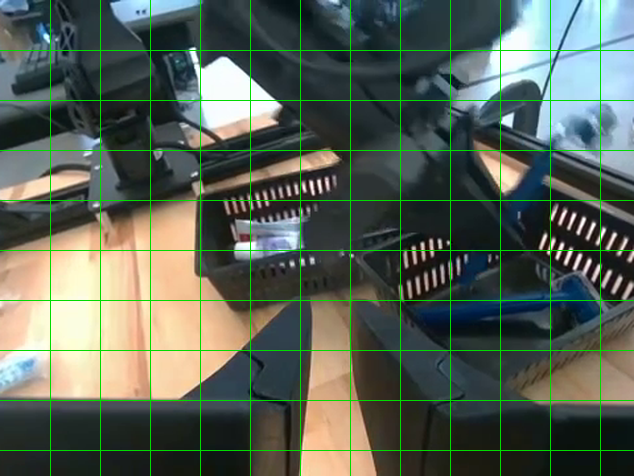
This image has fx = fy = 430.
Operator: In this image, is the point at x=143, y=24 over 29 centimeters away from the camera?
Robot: Yes
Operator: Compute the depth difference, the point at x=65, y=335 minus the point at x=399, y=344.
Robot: 24.2 centimeters
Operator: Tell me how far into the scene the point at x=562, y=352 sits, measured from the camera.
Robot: 21.0 centimeters
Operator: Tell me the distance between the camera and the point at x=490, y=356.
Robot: 25.9 centimeters
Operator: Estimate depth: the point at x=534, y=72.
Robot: 309.3 centimeters
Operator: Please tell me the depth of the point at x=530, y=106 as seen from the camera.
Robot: 50.3 centimeters
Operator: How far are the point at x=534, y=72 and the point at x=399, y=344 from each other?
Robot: 357.9 centimeters
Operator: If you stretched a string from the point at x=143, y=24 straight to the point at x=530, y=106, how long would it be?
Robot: 58.1 centimeters
